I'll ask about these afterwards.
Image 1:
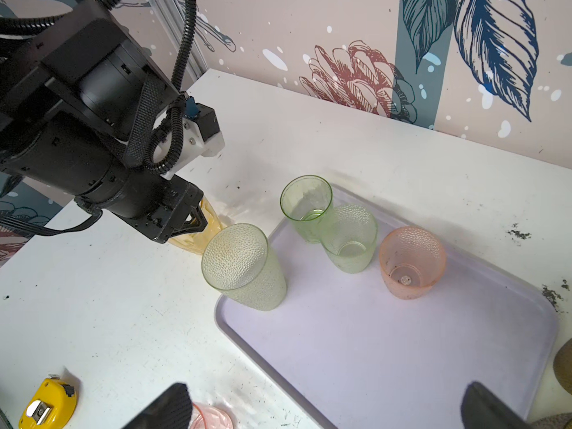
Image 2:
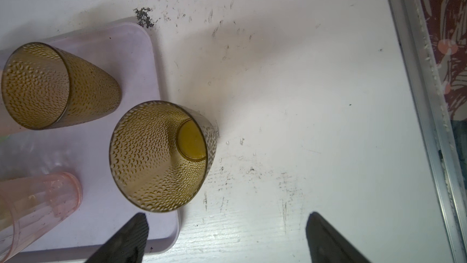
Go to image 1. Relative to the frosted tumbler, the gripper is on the left.
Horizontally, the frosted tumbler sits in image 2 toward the left.
